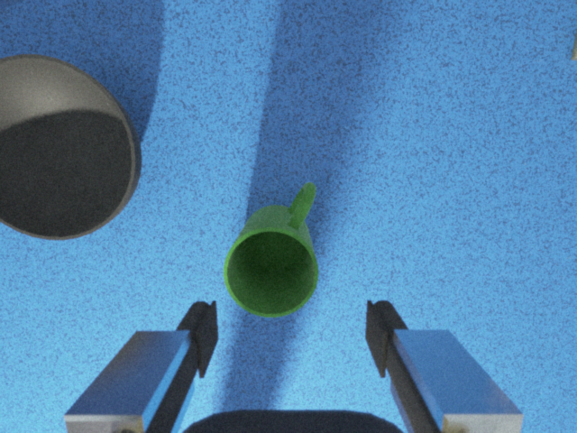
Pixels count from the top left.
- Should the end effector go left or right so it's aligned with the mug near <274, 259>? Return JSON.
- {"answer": "left"}
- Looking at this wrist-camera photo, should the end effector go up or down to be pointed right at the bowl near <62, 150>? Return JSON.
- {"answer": "up"}
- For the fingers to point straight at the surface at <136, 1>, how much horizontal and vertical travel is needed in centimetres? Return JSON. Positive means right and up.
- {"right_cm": -14.5, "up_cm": 22.2}
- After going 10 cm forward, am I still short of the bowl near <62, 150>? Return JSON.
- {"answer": true}
